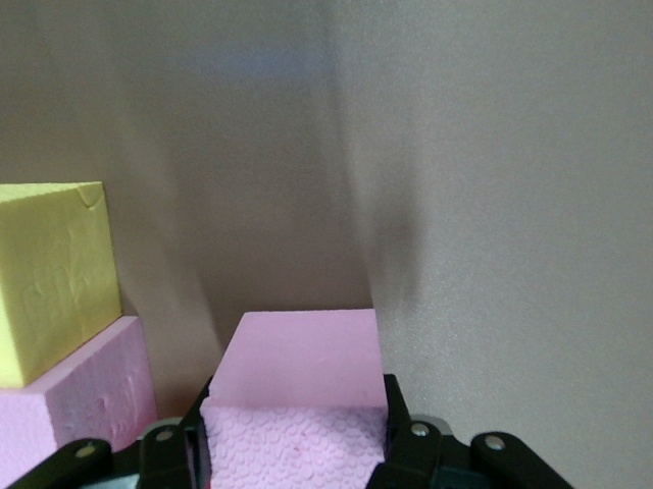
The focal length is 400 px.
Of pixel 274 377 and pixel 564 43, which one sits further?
pixel 564 43

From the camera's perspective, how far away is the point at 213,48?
0.522ft

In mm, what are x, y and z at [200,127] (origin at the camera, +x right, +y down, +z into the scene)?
(-54, -50, 167)

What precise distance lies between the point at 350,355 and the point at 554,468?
0.141 meters

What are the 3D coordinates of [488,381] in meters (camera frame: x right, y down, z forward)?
(0.076, 0.065, 0.188)

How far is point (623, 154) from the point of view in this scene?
6.30 inches

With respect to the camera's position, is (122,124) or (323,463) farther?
(122,124)

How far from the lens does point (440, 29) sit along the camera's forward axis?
0.153 meters

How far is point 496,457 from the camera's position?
99 mm

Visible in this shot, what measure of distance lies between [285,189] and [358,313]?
0.062m

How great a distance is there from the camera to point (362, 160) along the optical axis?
0.167 m

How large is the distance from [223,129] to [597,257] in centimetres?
17.0

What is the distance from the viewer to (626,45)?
150 mm

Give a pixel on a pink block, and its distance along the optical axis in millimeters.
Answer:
(302, 391), 123 millimeters

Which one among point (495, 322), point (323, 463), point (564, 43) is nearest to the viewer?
point (323, 463)

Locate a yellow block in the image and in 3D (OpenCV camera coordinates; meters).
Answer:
(51, 274), at (-0.102, 0.010, 0.144)

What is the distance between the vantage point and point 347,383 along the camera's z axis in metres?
0.127

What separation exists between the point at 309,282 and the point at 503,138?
4.06 inches

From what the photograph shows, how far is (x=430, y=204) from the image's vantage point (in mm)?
169
